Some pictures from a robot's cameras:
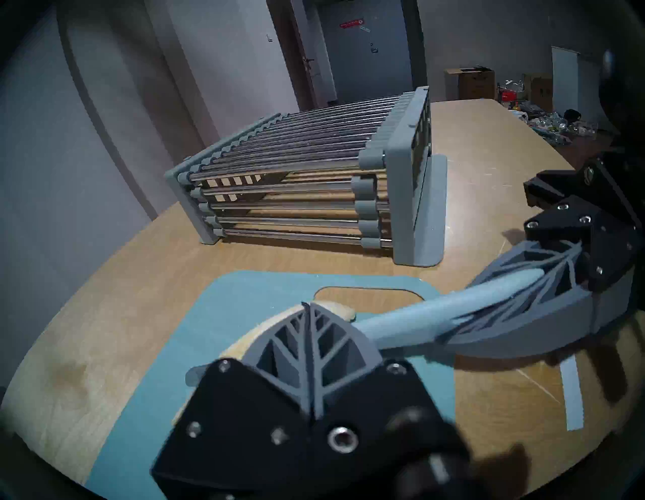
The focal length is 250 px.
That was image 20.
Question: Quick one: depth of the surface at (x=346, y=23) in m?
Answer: approximately 4.06 m

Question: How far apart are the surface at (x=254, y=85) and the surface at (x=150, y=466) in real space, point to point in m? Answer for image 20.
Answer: approximately 2.53 m

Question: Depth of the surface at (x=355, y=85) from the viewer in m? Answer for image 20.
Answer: approximately 4.79 m

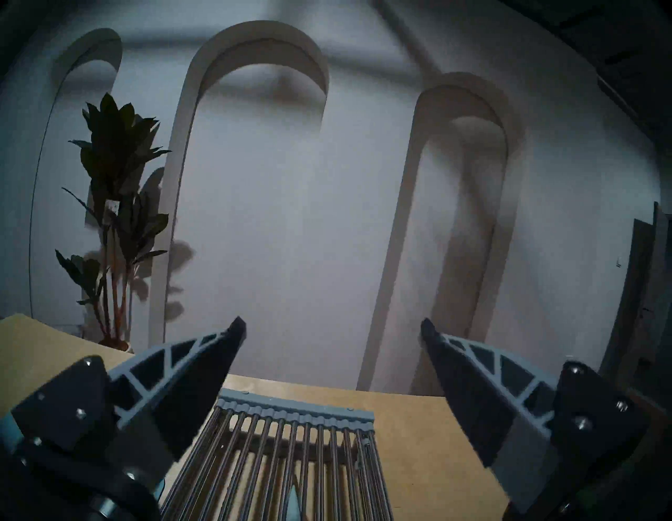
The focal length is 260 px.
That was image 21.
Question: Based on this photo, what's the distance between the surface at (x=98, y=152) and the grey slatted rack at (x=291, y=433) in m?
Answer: approximately 1.41 m

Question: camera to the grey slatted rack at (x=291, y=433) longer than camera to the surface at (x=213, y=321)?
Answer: no

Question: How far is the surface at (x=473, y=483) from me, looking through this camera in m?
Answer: approximately 0.32 m

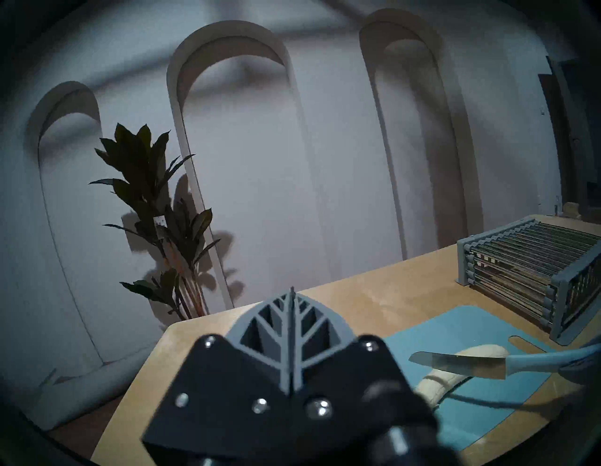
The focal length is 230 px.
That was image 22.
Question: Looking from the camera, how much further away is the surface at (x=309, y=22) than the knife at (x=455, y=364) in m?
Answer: approximately 1.15 m

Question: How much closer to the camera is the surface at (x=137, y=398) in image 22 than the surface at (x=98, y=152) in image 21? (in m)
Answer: 0.67 m

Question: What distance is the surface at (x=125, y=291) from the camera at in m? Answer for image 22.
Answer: approximately 1.57 m

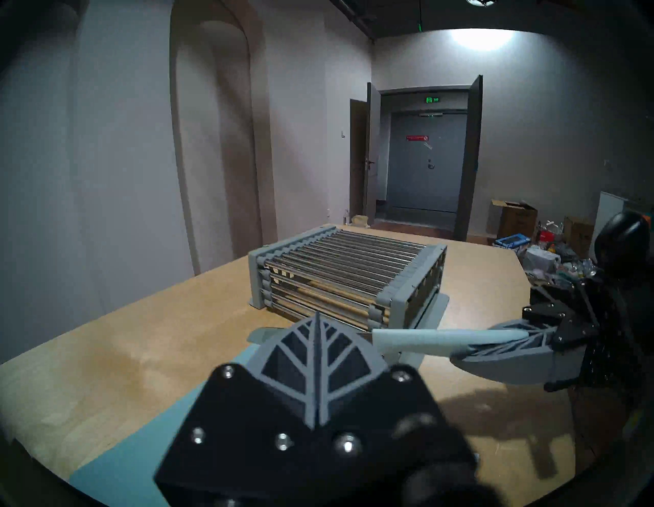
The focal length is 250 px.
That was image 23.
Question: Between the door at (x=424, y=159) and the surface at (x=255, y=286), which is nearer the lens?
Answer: the surface at (x=255, y=286)

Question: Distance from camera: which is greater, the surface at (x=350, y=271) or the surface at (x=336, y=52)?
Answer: the surface at (x=336, y=52)

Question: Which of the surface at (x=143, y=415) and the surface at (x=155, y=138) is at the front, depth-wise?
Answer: the surface at (x=143, y=415)

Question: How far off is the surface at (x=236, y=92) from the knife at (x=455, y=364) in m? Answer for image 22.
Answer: approximately 1.80 m

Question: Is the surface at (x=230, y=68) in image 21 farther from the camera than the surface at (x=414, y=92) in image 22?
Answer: no

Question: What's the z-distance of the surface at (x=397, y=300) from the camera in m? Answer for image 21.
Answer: approximately 1.71 m

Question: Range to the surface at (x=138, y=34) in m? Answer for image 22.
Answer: approximately 1.18 m

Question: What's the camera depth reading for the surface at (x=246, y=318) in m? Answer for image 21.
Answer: approximately 1.62 m

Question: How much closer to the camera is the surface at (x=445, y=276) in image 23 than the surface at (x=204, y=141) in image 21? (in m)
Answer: 0.99 m

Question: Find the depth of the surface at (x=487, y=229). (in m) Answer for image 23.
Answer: approximately 3.50 m

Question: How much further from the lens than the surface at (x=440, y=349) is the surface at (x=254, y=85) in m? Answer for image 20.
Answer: approximately 1.91 m

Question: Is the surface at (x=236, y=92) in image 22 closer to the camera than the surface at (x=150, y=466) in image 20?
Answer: no

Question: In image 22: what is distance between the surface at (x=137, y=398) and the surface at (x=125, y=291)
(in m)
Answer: approximately 1.65 m

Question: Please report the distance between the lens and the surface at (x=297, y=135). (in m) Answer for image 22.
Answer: approximately 1.59 m

